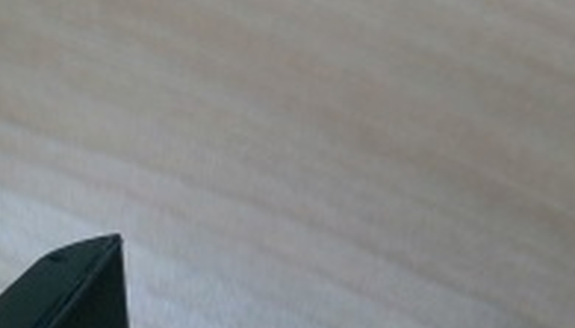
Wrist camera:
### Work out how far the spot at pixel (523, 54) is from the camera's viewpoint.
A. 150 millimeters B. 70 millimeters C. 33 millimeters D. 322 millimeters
A. 150 millimeters

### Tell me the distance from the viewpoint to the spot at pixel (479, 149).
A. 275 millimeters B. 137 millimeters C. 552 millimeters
B. 137 millimeters

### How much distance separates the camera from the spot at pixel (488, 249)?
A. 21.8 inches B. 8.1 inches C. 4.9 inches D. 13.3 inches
C. 4.9 inches

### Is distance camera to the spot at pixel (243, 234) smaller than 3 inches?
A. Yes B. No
B. No

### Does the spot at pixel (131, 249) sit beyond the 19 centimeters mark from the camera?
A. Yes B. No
B. No

